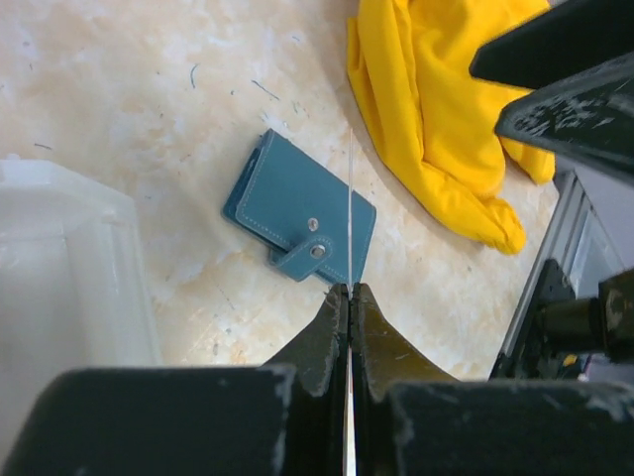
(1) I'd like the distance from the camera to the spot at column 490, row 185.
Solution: It's about 40.6 centimeters away.
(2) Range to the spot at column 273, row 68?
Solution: Depth: 33.1 centimeters.
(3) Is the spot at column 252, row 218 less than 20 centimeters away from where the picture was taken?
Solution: No
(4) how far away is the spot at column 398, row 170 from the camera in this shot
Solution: Looks like 37.3 centimeters.
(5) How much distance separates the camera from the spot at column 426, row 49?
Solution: About 34.8 centimeters from the camera.
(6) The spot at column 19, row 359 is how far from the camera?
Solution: Maybe 20.1 centimeters.
